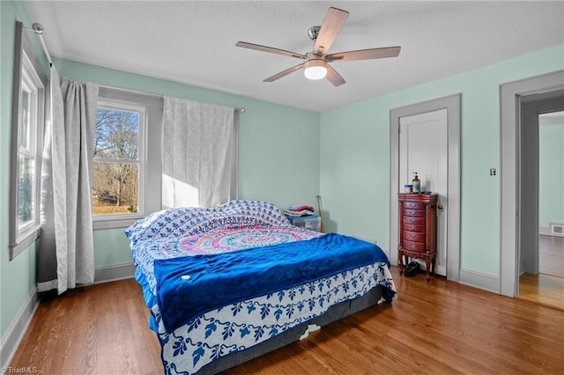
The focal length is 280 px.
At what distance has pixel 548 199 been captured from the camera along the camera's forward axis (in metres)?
6.27

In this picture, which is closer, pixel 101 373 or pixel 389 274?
pixel 101 373

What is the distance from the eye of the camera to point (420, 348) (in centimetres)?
202

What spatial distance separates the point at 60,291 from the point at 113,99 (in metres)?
2.15

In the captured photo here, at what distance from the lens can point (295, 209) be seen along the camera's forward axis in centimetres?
462

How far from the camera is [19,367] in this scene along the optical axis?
1765mm

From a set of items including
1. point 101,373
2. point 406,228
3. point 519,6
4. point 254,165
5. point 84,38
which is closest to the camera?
point 101,373

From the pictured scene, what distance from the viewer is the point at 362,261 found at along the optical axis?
2.52m

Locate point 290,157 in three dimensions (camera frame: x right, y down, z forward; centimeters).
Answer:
(15, -53, 491)

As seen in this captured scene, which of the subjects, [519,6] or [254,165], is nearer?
[519,6]

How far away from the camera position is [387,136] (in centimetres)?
420

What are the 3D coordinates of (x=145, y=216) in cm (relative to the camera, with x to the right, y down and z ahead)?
(-170, 36, 349)

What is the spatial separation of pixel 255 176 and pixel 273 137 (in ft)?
2.48

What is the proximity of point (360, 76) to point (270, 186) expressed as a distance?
2.15m

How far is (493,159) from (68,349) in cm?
429

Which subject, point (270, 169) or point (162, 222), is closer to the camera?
point (162, 222)

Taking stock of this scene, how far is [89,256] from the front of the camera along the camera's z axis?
3.02 m

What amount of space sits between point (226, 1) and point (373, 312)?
2868mm

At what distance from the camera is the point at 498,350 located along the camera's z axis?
2002mm

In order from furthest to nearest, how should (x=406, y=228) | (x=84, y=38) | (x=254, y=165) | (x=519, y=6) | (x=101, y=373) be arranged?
(x=254, y=165), (x=406, y=228), (x=84, y=38), (x=519, y=6), (x=101, y=373)

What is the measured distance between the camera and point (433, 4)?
208 cm

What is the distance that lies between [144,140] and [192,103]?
79cm

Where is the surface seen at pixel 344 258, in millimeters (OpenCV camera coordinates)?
(532, 607, 2393)
